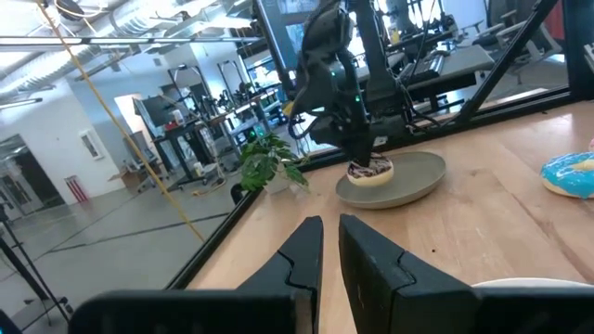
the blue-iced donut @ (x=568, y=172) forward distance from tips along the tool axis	242 millimeters
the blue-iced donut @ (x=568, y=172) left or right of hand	right
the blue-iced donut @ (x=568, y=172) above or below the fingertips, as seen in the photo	above
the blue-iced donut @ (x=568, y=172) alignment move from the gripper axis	right: 314 millimeters and down: 70 millimeters
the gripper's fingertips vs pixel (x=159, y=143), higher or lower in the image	lower
